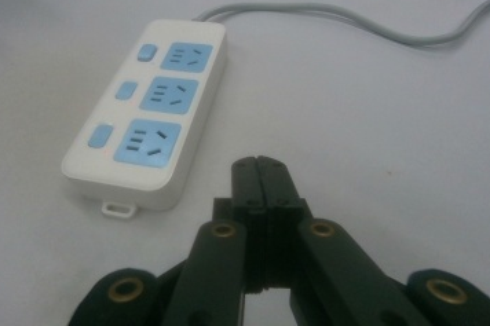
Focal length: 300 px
Input: 180 mm wide hole, the power strip pass or not
(1) Yes
(2) No
Output: (1) Yes
Input: Find the depth of the power strip.
(1) 201 mm
(2) 347 mm
Output: (1) 201 mm
